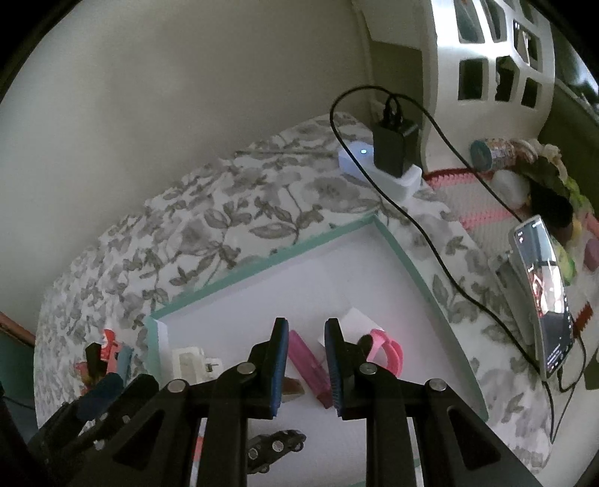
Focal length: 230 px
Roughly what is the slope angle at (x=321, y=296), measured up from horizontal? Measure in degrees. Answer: about 1 deg
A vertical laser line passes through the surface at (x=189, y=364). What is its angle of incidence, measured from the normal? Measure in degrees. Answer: about 15 deg
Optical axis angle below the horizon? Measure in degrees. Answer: about 53 deg
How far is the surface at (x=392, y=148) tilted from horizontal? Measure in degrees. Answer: about 88 deg
